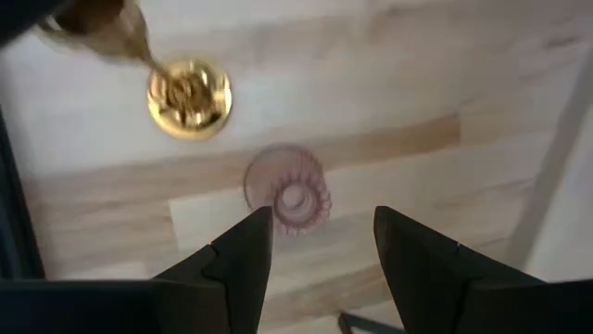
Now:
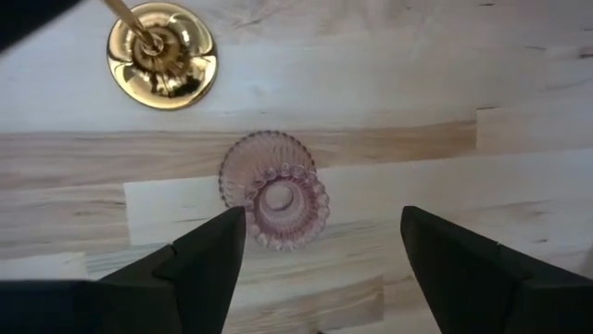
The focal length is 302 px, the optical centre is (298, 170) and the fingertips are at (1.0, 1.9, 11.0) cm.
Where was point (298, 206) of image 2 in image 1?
[308, 202]
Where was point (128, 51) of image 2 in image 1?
[163, 96]
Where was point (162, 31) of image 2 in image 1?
[187, 76]
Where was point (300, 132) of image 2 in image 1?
[308, 142]
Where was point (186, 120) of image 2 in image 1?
[212, 145]
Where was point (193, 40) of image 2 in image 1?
[211, 80]
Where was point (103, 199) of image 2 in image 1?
[153, 216]
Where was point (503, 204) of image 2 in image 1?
[493, 185]
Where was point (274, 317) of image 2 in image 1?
[302, 302]
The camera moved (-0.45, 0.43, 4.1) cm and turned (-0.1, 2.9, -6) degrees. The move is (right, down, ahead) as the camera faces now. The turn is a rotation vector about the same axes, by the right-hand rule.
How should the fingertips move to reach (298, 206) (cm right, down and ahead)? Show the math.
Same point in image 1: (308, 202)
Lens distortion: small
Corrected for the turn = (308, 202) rotated by (0.1, -2.9, 6) degrees = (289, 202)
Disparity in x = 289 - 298 = -9 px, too small to triangulate
Depth by eye: about 14.8 cm
Right of the camera = (x - centre x) * depth / focal length = (298 - 298) * 14.8 / 302 = 0.0 cm
Down from the camera = (y - centre y) * depth / focal length = (206 - 170) * 14.8 / 302 = 1.8 cm
From the fingertips = (right, down, depth) - fingertips = (0.0, 1.8, 14.8) - (1.0, 1.9, 11.0) = (-1.0, -0.1, 3.8) cm
Would closing now pinch that exact spot? no
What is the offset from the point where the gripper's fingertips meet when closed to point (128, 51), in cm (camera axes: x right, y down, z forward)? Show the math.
Same point in image 1: (163, 96)
Lens distortion: small
Corrected for the turn = (163, 96) rotated by (0.1, -2.9, 6) degrees = (153, 79)
Disparity in y = 79 - 51 = 28 px
Pixels from centre = 79 - 170 = -91 px
Depth = (focal length * move down - pixels from centre * move ahead) / disparity = (302 * 0.43 - (-91) * 4.1) / 28 = (129.86 - (-373.1)) / 28 = 502.96 / 28 = 18.0 cm
Right of the camera: about -10.3 cm
Down from the camera: about -7.2 cm
From the fingertips = (right, down, depth) - fingertips = (-10.3, -7.2, 18.0) - (1.0, 1.9, 11.0) = (-11.3, -9.1, 7.0) cm
Would closing now pinch that exact spot? no
